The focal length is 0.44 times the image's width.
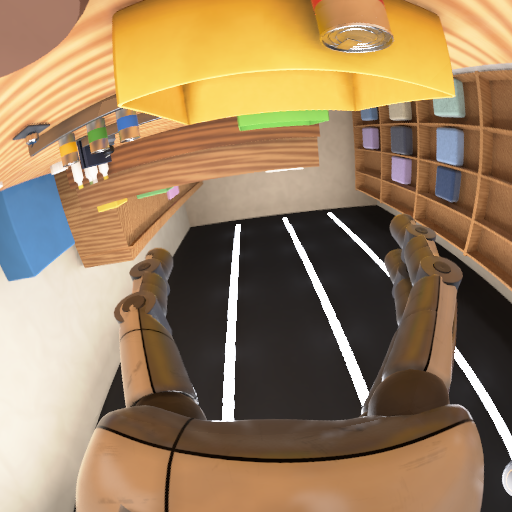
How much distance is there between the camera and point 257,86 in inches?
15.07

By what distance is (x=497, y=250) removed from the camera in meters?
1.74

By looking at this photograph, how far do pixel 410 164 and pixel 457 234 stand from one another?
1535 mm

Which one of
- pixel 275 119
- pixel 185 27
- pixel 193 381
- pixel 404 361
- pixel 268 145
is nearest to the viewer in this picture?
pixel 404 361

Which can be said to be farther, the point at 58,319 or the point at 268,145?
the point at 58,319

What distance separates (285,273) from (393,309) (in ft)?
6.09

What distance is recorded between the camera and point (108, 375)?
6.806 feet

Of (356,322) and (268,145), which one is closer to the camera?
(268,145)

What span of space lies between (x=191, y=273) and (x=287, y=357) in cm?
258.5

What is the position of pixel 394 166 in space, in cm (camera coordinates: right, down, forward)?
(263.7, -170.4, 355.1)

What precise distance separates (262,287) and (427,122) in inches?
154.69

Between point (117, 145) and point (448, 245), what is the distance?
5.57 m

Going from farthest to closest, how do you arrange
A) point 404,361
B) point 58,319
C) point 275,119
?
1. point 58,319
2. point 275,119
3. point 404,361

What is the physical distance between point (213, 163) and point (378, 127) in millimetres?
4710

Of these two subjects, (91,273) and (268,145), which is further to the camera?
(91,273)

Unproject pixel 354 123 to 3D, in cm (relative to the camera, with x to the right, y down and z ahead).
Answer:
(248.4, -334.1, 470.0)

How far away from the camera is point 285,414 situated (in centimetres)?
172.6

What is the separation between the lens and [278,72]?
14.49 inches

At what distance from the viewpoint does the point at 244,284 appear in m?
3.69

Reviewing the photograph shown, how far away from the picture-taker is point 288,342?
2.52 meters

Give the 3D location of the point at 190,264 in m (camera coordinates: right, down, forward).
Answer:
(-1.346, 0.175, 4.547)

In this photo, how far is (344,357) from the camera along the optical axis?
2167 millimetres

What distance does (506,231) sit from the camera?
1556mm
